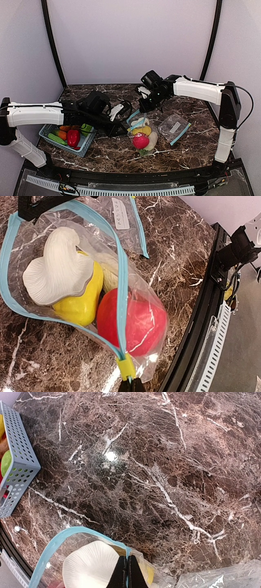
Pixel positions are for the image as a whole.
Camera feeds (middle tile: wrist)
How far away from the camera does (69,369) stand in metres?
0.211

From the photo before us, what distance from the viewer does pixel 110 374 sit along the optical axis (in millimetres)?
232

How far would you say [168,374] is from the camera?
26.9cm

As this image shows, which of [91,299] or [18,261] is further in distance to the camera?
[18,261]

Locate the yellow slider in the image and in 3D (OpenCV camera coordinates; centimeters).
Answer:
[126,366], at (-0.2, 4.1, 8.7)

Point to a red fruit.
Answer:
(132, 323)

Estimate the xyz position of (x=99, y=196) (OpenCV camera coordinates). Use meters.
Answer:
(-0.071, -0.229, 0.339)

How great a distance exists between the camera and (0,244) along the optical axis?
21.6 centimetres

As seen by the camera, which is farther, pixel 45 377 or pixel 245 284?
pixel 245 284

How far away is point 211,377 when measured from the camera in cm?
30.6

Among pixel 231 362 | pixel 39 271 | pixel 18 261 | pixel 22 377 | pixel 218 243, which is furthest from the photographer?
pixel 218 243

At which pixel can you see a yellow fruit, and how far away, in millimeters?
[81,303], 162 millimeters

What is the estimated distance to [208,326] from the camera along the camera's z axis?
1.133 feet

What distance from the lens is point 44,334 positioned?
21.2 centimetres

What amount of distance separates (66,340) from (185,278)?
0.278m

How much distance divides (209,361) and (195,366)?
0.150 feet

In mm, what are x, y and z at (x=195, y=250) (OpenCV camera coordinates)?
(178, -118, 417)

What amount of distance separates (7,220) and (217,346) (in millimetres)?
519

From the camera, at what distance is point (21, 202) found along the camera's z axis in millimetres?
110

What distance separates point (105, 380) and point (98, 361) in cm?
3.1

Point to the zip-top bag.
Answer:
(121, 301)

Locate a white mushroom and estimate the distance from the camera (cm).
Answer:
(57, 272), 14.5 cm
